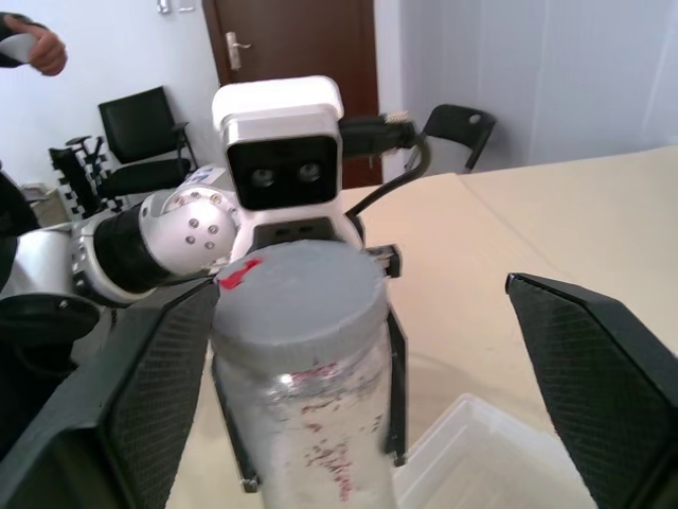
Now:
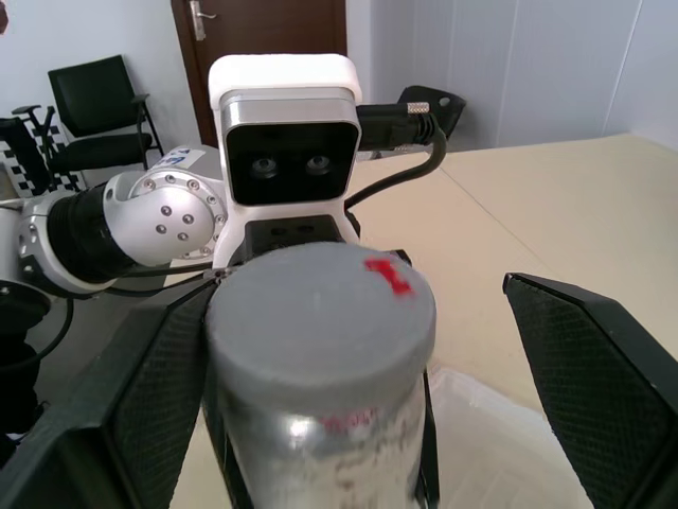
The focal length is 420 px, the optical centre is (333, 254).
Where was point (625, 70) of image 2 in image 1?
[662, 83]
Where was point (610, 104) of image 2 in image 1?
[647, 118]
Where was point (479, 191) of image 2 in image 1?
[506, 211]
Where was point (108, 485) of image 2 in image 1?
on the gripper
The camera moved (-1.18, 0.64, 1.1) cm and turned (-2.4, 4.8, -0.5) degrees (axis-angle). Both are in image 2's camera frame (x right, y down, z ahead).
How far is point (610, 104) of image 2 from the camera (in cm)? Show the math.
Same point in image 1: (647, 118)
Lens distortion: small
Corrected for the turn = (647, 118) rotated by (2.4, -4.8, 0.5) degrees = (600, 109)
Shift in x = 600 - 610 = -10 px
Pixels from centre = 600 - 333 = 267 px
Depth = (focal length × move right - pixels from centre × move ahead) / shift = (420 × (-1.18) - 267 × 1.1) / (-10) = (-495.6 - 293.7) / (-10) = -789.3 / (-10) = 78.9 cm
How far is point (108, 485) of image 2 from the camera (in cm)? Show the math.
Same point in image 1: it moves with the camera, so can't triangulate
Depth ≈ 5.8 cm
